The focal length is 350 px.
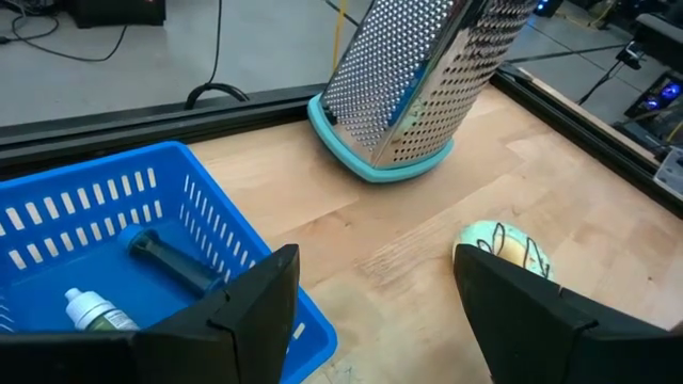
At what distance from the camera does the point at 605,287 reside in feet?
1.069

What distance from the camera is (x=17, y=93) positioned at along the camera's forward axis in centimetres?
138.6

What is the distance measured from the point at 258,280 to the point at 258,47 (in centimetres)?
242.6

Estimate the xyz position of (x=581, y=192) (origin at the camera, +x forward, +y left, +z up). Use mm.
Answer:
(436, -301, 4)

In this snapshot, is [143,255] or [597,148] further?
[597,148]

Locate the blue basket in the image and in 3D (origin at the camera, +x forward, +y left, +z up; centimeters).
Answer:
(107, 203), at (19.7, 13.6, -0.4)

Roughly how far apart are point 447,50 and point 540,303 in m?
0.204

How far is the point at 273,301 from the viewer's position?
3.09 inches

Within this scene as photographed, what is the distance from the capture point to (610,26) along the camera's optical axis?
5180 millimetres

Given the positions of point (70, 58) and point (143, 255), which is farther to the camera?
point (70, 58)

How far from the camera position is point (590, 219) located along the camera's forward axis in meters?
0.399

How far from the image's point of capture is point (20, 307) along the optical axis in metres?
0.175

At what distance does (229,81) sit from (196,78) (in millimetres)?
167

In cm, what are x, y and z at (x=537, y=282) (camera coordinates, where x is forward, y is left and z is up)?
(7.7, -4.3, -1.9)

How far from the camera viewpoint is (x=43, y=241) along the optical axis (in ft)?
0.599

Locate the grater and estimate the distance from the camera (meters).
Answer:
(411, 79), 0.249 meters

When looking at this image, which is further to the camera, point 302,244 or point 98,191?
point 302,244

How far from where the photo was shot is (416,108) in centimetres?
26.3

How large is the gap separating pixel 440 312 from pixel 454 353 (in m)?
0.030
